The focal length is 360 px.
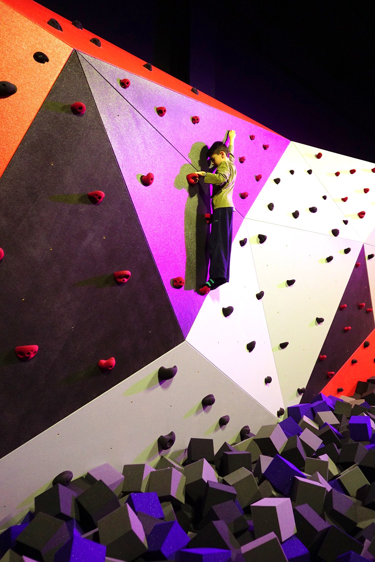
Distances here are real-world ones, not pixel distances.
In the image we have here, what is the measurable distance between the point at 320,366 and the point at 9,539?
113 inches

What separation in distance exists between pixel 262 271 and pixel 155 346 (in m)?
1.27

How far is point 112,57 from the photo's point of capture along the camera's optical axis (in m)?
2.34

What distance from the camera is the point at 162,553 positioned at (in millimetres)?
1509

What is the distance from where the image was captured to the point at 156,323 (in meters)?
2.36

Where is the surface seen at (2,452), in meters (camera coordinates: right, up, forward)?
(-0.88, -0.81, 1.73)

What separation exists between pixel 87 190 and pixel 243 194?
1457 millimetres

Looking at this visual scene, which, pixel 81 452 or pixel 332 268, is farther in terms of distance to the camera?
pixel 332 268

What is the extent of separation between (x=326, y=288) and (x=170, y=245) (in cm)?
192

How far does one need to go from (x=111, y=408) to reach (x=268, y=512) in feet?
3.22

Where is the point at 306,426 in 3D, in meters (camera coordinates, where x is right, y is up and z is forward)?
(0.92, -1.12, 2.81)

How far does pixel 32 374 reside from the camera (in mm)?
1836

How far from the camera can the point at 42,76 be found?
75.7 inches

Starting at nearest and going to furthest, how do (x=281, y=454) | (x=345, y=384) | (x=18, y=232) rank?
(x=18, y=232)
(x=281, y=454)
(x=345, y=384)

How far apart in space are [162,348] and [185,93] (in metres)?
1.89

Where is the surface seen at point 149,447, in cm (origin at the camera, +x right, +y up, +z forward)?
(-24, -105, 229)

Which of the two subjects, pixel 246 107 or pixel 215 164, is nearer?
pixel 215 164

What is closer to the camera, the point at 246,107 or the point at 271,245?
the point at 271,245

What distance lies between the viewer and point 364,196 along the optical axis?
13.4 feet

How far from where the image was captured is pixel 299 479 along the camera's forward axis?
6.37ft

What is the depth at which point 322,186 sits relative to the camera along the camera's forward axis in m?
3.76

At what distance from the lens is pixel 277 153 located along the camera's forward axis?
343 centimetres

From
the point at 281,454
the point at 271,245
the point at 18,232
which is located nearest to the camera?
the point at 18,232
